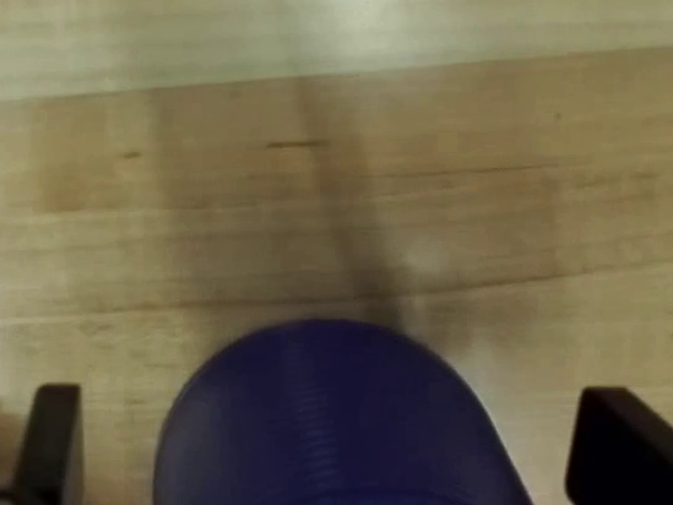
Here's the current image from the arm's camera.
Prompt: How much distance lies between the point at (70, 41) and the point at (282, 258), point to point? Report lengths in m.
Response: 0.068 m.

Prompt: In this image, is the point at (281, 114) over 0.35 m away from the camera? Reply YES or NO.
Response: NO.

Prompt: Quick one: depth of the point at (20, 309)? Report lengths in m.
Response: 0.202 m.

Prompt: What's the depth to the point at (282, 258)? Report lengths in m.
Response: 0.207 m.

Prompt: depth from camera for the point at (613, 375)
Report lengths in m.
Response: 0.218 m.

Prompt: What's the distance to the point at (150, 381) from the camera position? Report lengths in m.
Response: 0.207 m.

